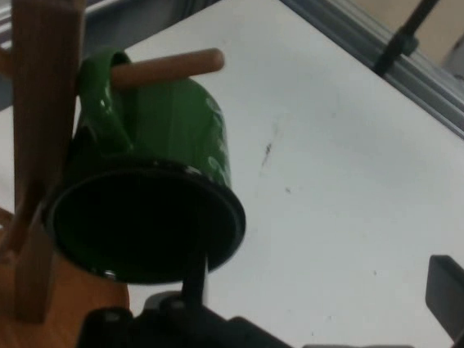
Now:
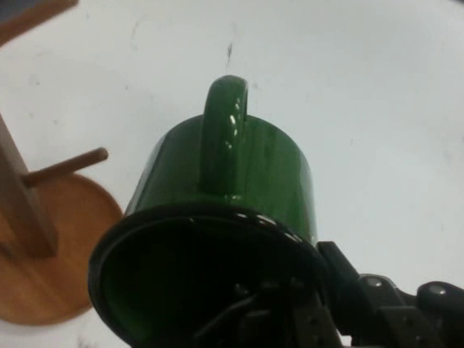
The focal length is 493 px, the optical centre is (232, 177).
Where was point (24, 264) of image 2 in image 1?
[5, 324]
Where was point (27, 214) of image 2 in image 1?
[40, 271]
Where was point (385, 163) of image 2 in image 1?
[407, 303]
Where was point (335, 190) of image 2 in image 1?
[354, 321]
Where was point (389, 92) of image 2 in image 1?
[417, 231]
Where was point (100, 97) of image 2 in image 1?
hidden
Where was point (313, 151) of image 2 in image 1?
[336, 272]
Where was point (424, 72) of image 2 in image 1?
[452, 219]
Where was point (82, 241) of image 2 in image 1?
[75, 313]
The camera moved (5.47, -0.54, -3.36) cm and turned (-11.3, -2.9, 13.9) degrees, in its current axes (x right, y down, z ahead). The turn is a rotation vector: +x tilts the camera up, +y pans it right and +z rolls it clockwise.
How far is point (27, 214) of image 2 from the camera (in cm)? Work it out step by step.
Match in image 1: (40, 271)
Lens distortion: small
Corrected for the turn = (40, 271) rotated by (11.3, 2.9, -13.9) degrees = (88, 211)
Parallax in x = 88 - 27 = 61 px
Pixels from centre = 88 - 232 = -144 px
Depth = (focal length · move right - pixels from centre · move ahead) / parallax = (493 · 5.47 - (-144) · (-3.36)) / 61 = (2696.71 - 483.84) / 61 = 2212.87 / 61 = 36.3 cm
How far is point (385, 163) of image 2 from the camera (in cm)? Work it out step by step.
Match in image 1: (407, 303)
Lens distortion: small
Corrected for the turn = (407, 303) rotated by (11.3, 2.9, -13.9) degrees = (445, 157)
Parallax in x = 445 - 385 = 60 px
Pixels from centre = 445 - 232 = 213 px
Depth = (focal length · move right - pixels from centre · move ahead) / parallax = (493 · 5.47 - 213 · (-3.36)) / 60 = (2696.71 - (-715.68)) / 60 = 3412.39 / 60 = 56.9 cm
